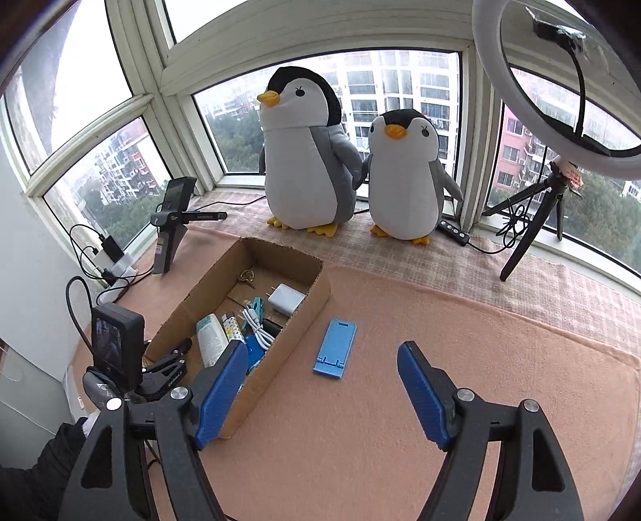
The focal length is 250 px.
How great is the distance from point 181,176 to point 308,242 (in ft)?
1.642

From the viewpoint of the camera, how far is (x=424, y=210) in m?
0.338

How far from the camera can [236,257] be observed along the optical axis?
38.7 cm

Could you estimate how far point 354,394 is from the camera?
26.6 centimetres

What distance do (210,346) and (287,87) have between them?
1.275 feet

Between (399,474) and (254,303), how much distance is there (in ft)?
0.974

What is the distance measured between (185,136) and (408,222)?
0.619m

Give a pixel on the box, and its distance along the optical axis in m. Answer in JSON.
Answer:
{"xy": [317, 293], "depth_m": 0.308}

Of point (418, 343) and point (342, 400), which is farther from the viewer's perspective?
point (418, 343)

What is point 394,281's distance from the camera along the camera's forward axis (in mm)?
354

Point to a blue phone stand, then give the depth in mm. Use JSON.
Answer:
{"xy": [335, 347], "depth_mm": 304}

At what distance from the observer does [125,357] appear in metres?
0.180

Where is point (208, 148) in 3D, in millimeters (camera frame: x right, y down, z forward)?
(-327, -375, 592)

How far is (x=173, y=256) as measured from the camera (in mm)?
487

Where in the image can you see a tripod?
(535, 226)

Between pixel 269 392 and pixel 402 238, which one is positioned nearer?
pixel 269 392

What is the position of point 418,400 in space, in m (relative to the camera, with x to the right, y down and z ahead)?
(0.038, 0.049, 0.083)

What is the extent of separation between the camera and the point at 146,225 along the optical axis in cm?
59.1

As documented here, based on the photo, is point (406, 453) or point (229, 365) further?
point (406, 453)

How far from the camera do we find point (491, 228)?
1.233 feet
